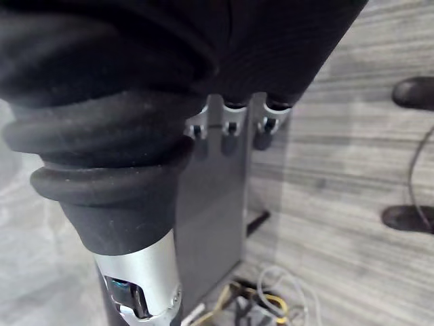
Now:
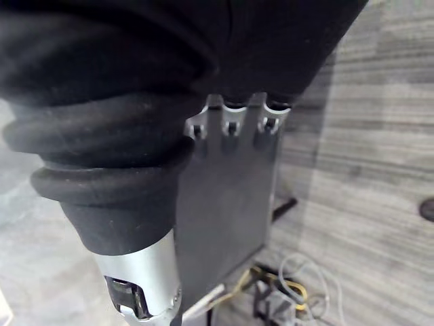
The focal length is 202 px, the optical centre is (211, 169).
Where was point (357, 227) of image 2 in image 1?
[327, 237]
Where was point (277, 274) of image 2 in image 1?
[255, 288]
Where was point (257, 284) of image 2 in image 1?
[237, 300]
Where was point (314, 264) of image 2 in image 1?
[291, 276]
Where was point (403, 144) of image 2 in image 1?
[361, 157]
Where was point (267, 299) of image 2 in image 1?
[248, 315]
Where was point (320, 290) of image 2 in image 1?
[298, 301]
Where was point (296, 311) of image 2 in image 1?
[277, 324]
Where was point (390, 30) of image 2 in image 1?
[342, 54]
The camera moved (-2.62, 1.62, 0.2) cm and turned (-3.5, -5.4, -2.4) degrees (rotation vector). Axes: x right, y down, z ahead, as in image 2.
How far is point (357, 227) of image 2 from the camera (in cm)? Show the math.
Same point in image 1: (327, 237)
Lens distortion: small
Corrected for the turn = (327, 237) rotated by (3.5, 5.4, 2.4) degrees = (348, 233)
Shift in x = 348 - 357 = -9 px, too small to triangulate
Depth by eye ≈ 59.5 cm
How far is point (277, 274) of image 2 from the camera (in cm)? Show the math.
Same point in image 1: (255, 288)
Lens distortion: small
Corrected for the turn = (255, 288) rotated by (3.5, 5.4, 2.4) degrees = (269, 277)
Shift in x = 269 - 277 = -8 px, too small to triangulate
Depth by eye ≈ 83.5 cm
